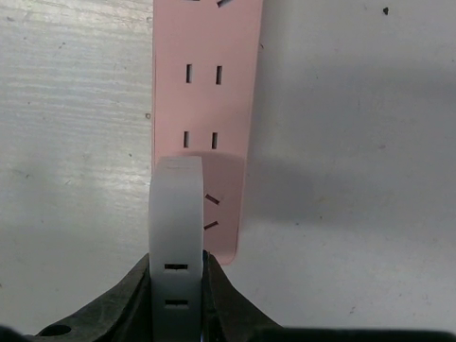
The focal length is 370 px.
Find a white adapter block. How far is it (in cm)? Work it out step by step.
Position in the image: (178, 185)
Edges: (149, 253), (201, 253)
Span in pixels = 201 - 149 = 52 px
Actual span ~ 1.6 cm
Depth = focal length * actual span / span in pixels = 370 * 1.6 / 52 = 11.4 cm
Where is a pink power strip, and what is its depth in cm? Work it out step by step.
Position in the image: (205, 30)
Edges: (154, 125), (250, 128)
Span in pixels = sqrt((250 - 154)**2 + (128 - 125)**2) = 96 px
Actual span ~ 4.3 cm
Depth = focal length * actual span / span in pixels = 370 * 4.3 / 96 = 16.6 cm
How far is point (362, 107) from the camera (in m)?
0.19
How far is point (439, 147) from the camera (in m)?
0.20
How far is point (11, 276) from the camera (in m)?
0.23
